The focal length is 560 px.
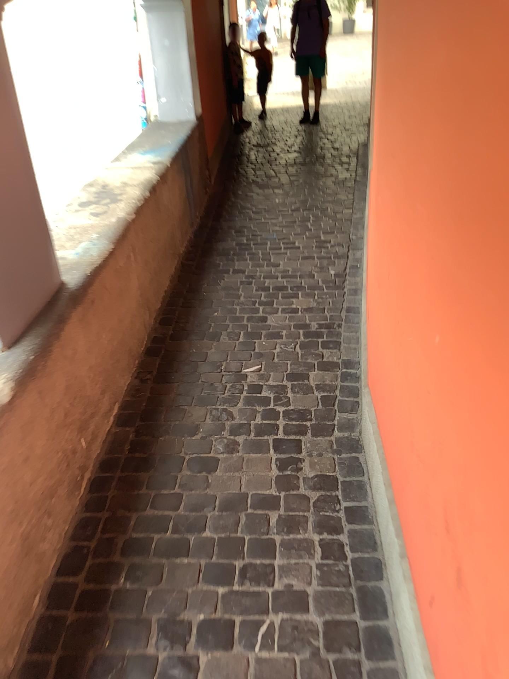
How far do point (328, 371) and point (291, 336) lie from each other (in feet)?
1.16

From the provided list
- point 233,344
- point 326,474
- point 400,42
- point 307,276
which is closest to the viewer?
point 400,42

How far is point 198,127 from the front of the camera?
15.1 feet

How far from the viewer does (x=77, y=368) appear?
1916 mm

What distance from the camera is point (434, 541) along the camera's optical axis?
44.3 inches

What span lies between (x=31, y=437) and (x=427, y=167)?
4.04ft

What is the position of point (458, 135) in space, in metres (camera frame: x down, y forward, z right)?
(-0.31, 0.88, 0.32)

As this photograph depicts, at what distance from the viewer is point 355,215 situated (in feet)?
14.1

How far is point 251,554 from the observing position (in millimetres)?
1695

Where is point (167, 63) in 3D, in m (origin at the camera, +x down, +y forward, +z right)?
(-2.16, 4.51, -0.69)

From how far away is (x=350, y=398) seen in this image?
2320mm

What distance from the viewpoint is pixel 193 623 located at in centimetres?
151

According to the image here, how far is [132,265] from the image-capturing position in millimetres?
2645

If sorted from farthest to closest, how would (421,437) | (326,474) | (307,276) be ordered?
1. (307,276)
2. (326,474)
3. (421,437)

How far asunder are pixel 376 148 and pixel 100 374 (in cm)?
128

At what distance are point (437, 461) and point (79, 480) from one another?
1.27 metres

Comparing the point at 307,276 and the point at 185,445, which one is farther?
the point at 307,276

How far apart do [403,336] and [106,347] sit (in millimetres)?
1268

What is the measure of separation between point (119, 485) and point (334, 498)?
2.44 ft

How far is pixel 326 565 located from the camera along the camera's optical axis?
164cm

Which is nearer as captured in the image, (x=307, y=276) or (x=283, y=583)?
(x=283, y=583)

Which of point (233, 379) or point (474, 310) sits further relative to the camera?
point (233, 379)

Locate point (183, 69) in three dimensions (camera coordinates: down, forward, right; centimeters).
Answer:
(-211, 451, -57)
